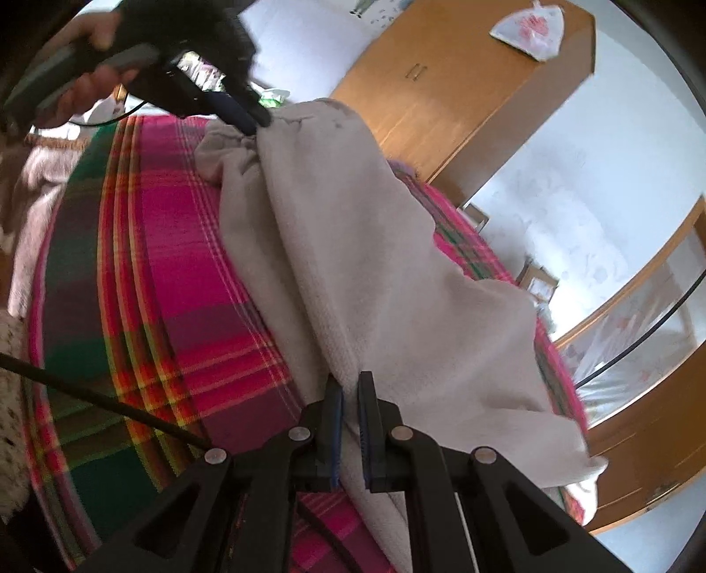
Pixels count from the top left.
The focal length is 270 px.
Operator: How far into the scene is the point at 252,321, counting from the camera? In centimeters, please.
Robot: Estimated at 12.9 cm.
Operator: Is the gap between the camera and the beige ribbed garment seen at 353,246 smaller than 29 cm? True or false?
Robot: True.
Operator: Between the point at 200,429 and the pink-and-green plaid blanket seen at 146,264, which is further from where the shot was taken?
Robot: The pink-and-green plaid blanket seen at 146,264 lies farther out.
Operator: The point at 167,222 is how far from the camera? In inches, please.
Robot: I'd estimate 5.1 in.
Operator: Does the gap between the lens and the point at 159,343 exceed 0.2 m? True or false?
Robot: False.
